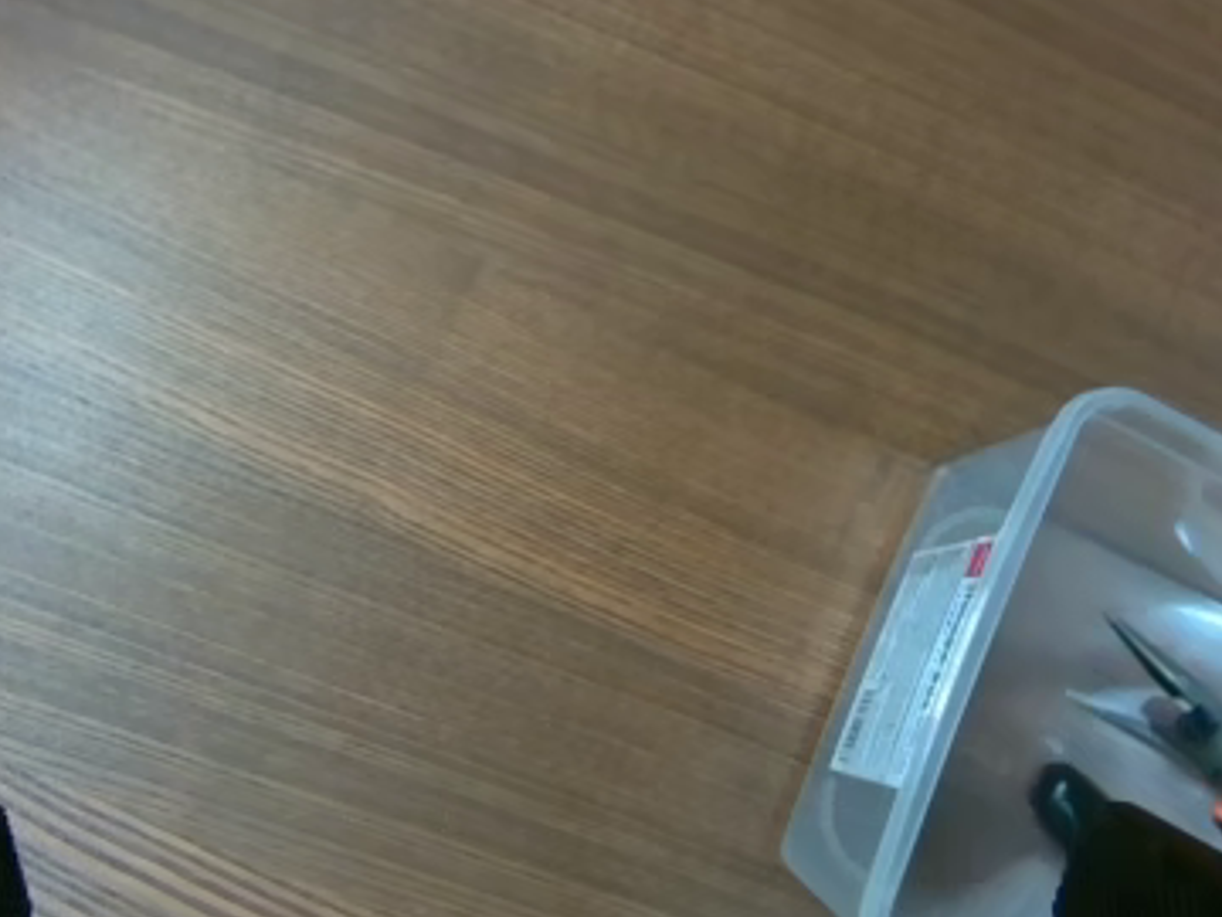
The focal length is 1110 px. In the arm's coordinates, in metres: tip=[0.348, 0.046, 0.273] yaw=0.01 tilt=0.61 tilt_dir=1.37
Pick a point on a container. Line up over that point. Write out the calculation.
Container: pixel (1118, 514)
Spot straight below the gripper: (432, 676)
Error right in the image ≈ 0.262 m
Error up in the image ≈ 0.060 m
Image right, in the arm's axes = (cos(yaw), sin(yaw)) = (cos(0.01), sin(0.01)) = (1.000, 0.010)
Image up, in the arm's axes = (-sin(yaw), cos(yaw)) = (-0.010, 1.000)
Move = error right × image right + error up × image up = 0.262 × (1.000, 0.010) + 0.060 × (-0.010, 1.000) = (0.261, 0.063) m
Target = tip + move = (0.348, 0.046) + (0.261, 0.063) = (0.609, 0.109) m
Length of the move = √(0.261² + 0.063²) = 0.268 m
Lined up before the move (within 0.02 m)? 0.268 ≥ 0.02, so no
